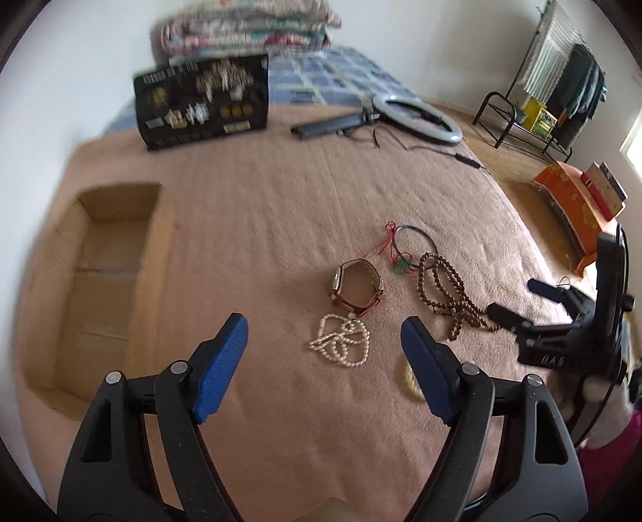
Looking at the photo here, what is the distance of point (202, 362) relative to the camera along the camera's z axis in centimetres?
7.6

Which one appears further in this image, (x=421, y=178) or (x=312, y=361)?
(x=421, y=178)

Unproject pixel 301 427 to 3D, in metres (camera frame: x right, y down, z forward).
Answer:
(-0.018, 0.158, 0.184)

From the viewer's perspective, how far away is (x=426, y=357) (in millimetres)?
79

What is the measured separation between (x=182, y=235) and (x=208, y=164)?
0.139m

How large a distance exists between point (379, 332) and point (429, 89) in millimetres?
1959

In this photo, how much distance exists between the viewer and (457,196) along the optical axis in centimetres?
39.2

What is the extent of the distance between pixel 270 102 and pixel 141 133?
1.048 feet

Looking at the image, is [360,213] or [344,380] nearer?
[344,380]

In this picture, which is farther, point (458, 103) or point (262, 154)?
point (458, 103)

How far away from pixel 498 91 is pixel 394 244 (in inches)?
91.22

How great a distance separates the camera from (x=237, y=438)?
16.9 centimetres

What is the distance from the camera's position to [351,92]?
2.008 feet

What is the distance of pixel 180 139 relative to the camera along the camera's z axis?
347mm

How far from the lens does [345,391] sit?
0.208m

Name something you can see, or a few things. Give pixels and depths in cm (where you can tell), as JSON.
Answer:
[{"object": "red-strapped watch", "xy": [357, 288], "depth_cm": 26.8}, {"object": "folded quilt", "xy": [249, 24]}, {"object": "ring light", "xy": [417, 116]}, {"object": "orange box", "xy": [573, 200]}, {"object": "clothes rack", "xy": [562, 92]}, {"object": "black snack bag", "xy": [201, 100], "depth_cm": 31.5}]

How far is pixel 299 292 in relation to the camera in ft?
0.841

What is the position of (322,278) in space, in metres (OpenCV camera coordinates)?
(0.000, 0.027, 0.268)
